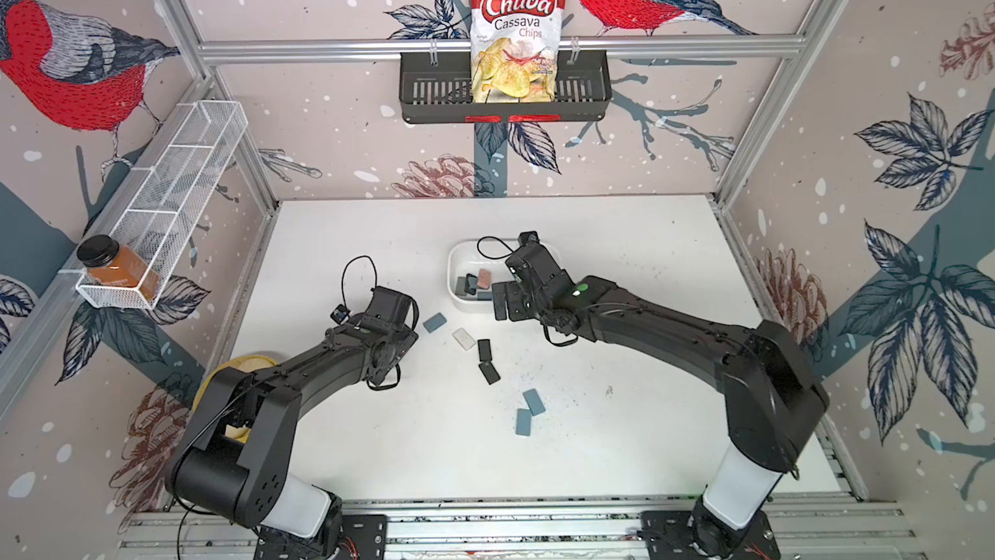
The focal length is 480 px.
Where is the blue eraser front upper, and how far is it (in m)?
(534, 402), 0.893 m
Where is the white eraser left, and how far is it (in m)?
(462, 337), 0.976 m
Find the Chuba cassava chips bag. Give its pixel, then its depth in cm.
(516, 10), 86.5 cm
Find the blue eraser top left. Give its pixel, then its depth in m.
(436, 320), 0.998 m
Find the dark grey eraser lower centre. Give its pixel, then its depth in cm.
(489, 373), 92.5 cm
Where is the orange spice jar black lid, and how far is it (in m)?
(107, 261), 0.602 m
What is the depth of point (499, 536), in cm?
76.1
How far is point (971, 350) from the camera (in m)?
0.660
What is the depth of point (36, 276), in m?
0.637
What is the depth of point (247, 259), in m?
1.176
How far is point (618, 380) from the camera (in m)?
0.922
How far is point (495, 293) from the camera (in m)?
0.817
